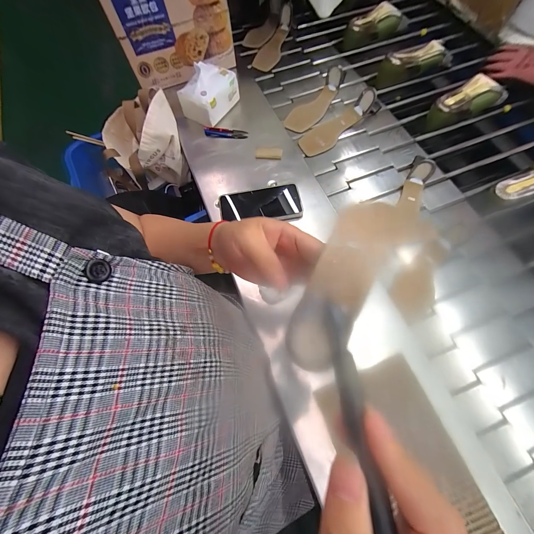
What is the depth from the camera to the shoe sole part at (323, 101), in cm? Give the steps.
Edges: (345, 71), (289, 130)
Actual span across the view ≈ 22.3 cm
Span in pixels = √((345 − 289)² + (130 − 71)²) = 81 px
Focal length ≈ 250 px
Depth = focal length × actual span / span in pixels = 250 × 22.3 / 81 = 68.8 cm
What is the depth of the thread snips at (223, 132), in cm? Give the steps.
Edges: (204, 132), (248, 134)
Actual span across the view ≈ 10.7 cm
Span in pixels = √((248 − 204)² + (134 − 132)²) = 44 px
Depth = focal length × actual span / span in pixels = 250 × 10.7 / 44 = 60.8 cm
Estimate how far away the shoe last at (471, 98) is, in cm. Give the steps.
Edges: (425, 128), (504, 88)
Actual span across the view ≈ 23.1 cm
Span in pixels = √((504 − 425)² + (128 − 88)²) = 89 px
Depth = focal length × actual span / span in pixels = 250 × 23.1 / 89 = 64.9 cm
